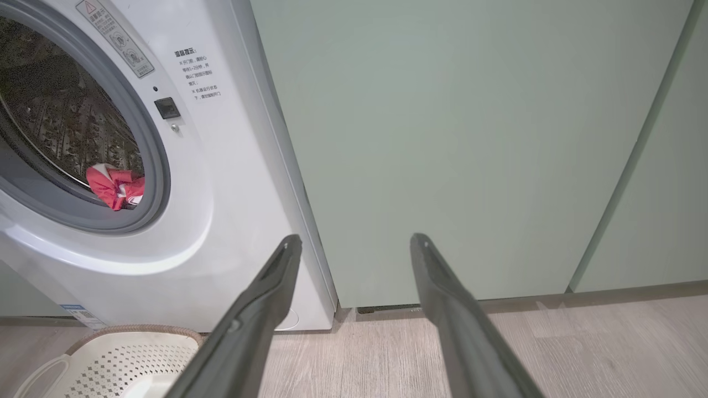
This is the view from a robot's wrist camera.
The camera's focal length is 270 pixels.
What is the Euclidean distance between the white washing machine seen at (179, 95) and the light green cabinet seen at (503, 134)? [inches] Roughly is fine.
15
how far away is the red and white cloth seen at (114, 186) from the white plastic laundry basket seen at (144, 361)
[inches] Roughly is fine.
14
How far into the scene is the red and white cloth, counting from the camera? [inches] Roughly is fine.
19
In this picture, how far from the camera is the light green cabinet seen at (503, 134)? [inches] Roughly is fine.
13
